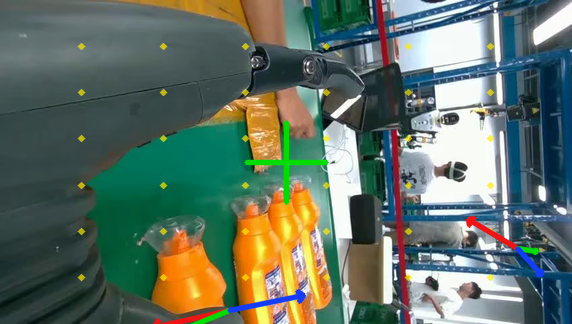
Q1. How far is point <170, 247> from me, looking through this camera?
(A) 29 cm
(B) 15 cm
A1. (A) 29 cm

